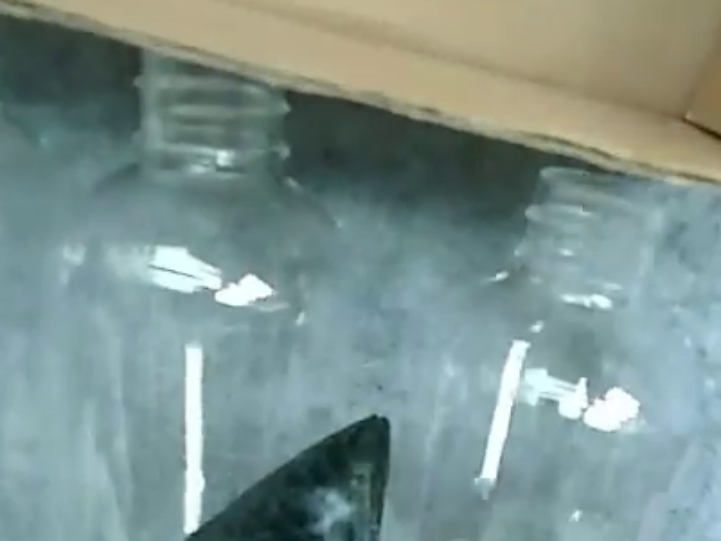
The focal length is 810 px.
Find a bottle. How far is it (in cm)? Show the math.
Location: (536, 478)
Endpoints: (417, 432), (667, 490)
Size in pixels = sqrt((667 - 417)^2 + (490 - 432)^2) = 257 px
True size ≈ 4.6 cm
Depth = focal length * true size / size in pixels = 810 * 4.6 / 257 = 14.5 cm
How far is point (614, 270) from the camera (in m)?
0.130
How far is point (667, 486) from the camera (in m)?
0.143
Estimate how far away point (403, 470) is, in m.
0.144
